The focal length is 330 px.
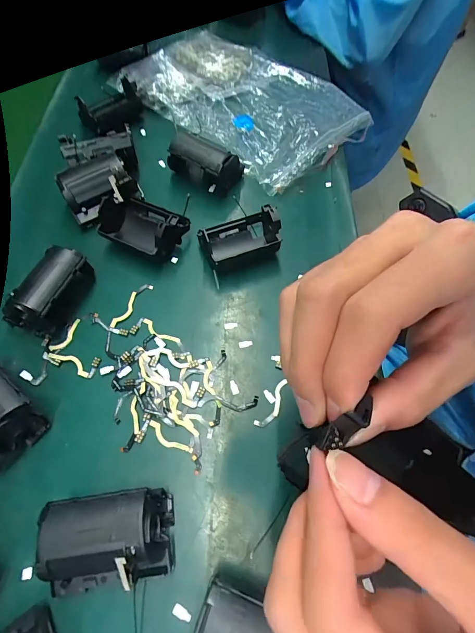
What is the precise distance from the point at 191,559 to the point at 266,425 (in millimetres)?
97

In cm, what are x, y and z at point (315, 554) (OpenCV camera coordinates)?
(2.4, 7.4, 10.4)

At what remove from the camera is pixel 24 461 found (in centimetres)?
24.0

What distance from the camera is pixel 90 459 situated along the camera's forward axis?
242 millimetres

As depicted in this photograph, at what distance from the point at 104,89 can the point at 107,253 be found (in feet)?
0.899

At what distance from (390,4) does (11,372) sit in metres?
0.636

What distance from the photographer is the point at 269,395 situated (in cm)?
26.1

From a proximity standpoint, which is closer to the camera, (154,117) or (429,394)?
(429,394)

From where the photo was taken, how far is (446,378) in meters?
0.132

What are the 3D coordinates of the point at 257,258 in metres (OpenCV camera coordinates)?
(0.017, -0.052, 0.299)

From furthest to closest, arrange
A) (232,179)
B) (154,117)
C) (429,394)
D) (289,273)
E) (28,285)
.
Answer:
(154,117) → (232,179) → (289,273) → (28,285) → (429,394)

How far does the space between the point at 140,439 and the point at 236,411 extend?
0.073 m

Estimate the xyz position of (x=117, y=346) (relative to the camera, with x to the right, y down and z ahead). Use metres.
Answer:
(-0.100, 0.025, 0.280)

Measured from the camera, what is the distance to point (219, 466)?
239 mm

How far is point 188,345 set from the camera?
28.0cm

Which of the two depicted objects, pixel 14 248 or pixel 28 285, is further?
pixel 14 248

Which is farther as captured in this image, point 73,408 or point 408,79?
point 408,79

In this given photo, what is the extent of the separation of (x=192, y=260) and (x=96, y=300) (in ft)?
0.311

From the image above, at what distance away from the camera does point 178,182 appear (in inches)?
14.43

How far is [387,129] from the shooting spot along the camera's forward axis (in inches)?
29.49

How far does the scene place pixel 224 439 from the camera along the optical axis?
0.246 m

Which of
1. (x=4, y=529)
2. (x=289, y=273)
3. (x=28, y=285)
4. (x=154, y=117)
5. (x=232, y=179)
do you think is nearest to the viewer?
(x=4, y=529)

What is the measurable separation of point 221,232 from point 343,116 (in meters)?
0.225
